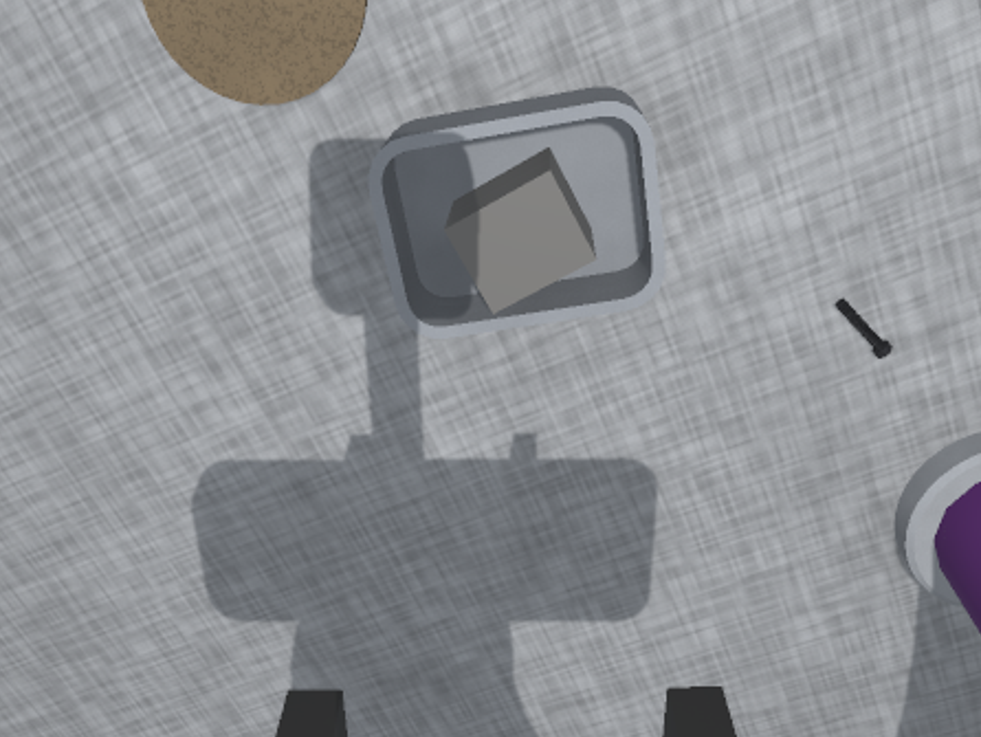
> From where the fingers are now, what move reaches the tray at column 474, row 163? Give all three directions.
11 mm left; 17 mm up; 308 mm forward
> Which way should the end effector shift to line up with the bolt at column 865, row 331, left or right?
right
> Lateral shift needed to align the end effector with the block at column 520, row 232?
7 mm right
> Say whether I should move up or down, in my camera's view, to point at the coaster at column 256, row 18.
up
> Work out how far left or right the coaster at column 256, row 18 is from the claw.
94 mm left
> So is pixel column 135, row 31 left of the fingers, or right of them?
left
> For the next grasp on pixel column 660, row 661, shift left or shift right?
right
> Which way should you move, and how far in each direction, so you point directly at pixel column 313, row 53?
73 mm left; 58 mm up
